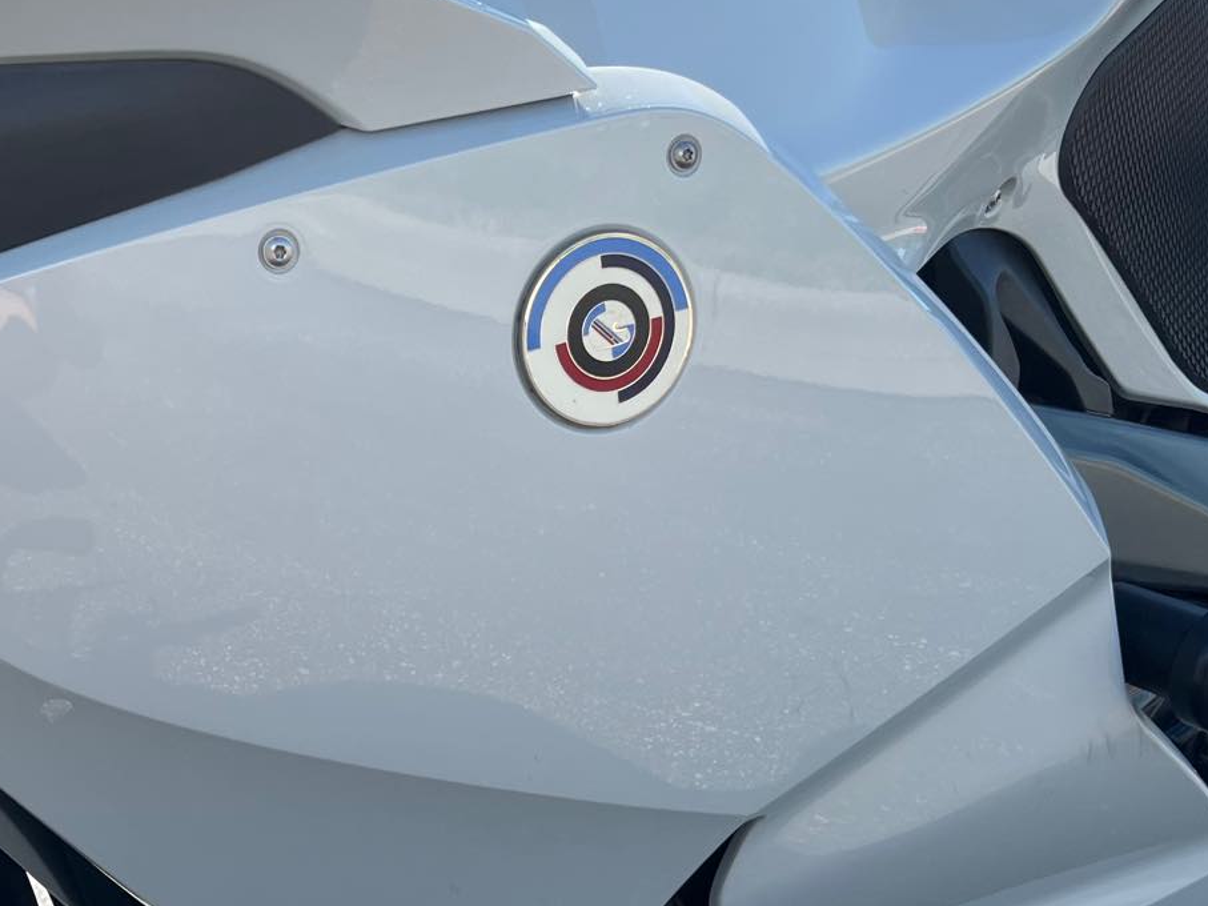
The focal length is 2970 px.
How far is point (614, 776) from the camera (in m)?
1.287
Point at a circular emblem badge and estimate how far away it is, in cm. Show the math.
Location: (607, 332)
Endpoints: (574, 424), (638, 237)
Size in pixels = √((638 - 574)² + (424 - 237)²) = 198 px
True size ≈ 8.3 cm
Distance from the camera = focal length · true size / size in pixels = 2970 · 8.3 / 198 = 124.5 cm
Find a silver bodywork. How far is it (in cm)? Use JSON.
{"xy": [497, 597], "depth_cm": 124.8}
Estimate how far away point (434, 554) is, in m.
1.237
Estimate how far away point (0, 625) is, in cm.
120.1
